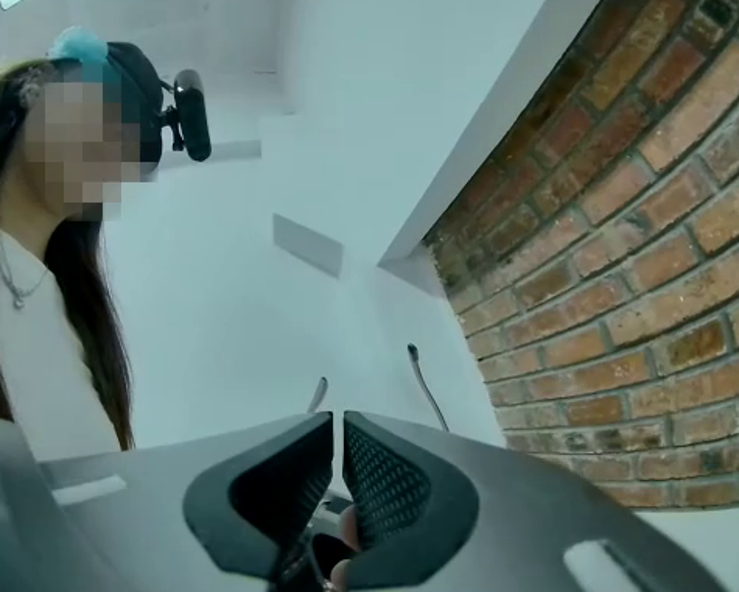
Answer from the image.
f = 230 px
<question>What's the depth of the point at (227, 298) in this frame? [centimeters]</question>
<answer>55.3 cm.</answer>
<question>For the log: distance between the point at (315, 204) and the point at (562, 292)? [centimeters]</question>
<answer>60.9 cm.</answer>
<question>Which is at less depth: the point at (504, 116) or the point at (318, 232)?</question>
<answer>The point at (504, 116).</answer>
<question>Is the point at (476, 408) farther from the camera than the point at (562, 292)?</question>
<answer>Yes.</answer>
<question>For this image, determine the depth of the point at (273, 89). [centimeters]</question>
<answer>96.3 cm.</answer>
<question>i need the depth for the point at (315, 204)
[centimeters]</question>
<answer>62.6 cm.</answer>
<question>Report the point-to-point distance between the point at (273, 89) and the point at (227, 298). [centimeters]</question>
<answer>120.8 cm.</answer>
